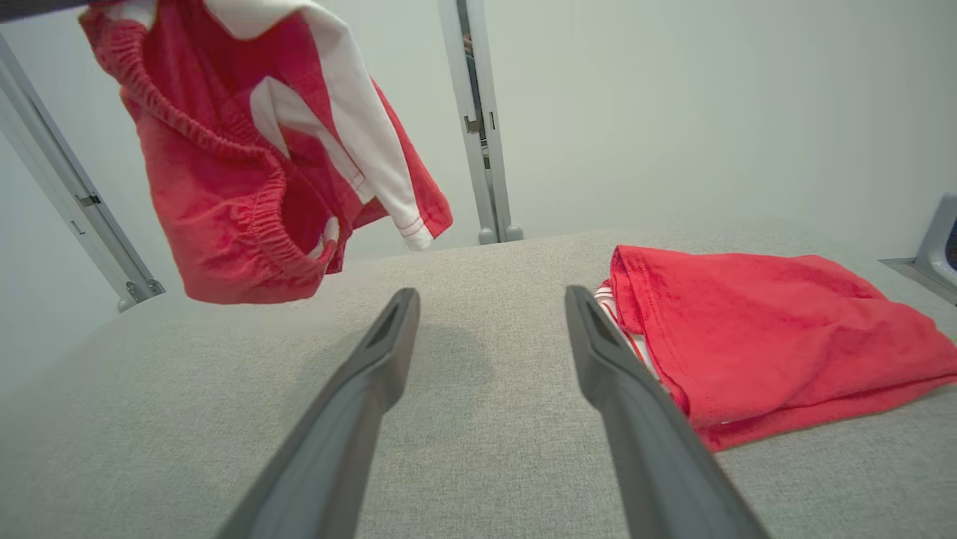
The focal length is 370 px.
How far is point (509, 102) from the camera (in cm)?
76.9
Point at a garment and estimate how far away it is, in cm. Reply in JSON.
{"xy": [284, 162], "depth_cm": 21.1}
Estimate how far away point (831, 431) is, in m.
0.225
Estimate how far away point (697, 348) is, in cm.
27.2
